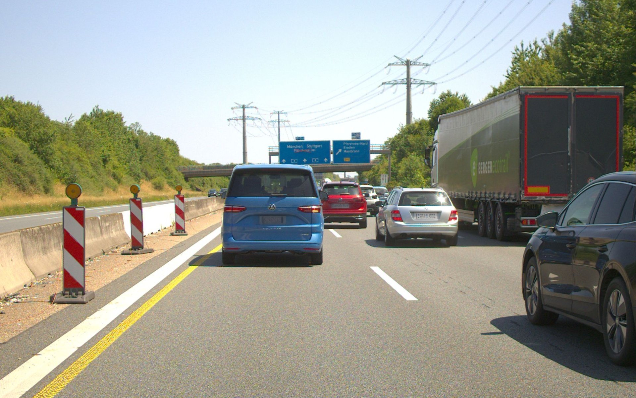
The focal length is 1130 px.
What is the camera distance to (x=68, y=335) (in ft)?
36.5

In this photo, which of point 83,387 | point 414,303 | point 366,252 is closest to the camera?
point 83,387

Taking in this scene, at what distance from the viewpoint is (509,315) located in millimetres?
13007

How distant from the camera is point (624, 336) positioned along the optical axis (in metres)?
9.32

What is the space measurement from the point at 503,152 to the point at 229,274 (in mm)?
14564

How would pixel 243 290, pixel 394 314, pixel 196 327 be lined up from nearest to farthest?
1. pixel 196 327
2. pixel 394 314
3. pixel 243 290

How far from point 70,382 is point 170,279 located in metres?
8.97

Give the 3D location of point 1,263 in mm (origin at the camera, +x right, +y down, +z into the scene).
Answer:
(-4208, 910, 15207)

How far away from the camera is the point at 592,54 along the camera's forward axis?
240 feet

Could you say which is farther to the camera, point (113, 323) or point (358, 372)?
point (113, 323)

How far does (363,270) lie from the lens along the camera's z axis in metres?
19.6

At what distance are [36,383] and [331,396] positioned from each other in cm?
223

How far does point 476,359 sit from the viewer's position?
385 inches

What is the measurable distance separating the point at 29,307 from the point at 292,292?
12.1 feet

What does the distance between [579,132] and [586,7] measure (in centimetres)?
5239

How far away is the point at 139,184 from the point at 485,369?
634 inches

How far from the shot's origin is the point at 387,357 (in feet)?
32.5

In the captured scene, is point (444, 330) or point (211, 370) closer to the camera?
point (211, 370)

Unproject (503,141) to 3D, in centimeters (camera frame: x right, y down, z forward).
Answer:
(515, -147, 3120)

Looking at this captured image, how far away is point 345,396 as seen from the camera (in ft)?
26.8

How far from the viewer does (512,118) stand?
1175 inches

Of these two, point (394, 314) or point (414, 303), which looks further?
point (414, 303)

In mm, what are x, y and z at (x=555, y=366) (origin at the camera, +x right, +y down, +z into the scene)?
(2001, 1428, 9505)
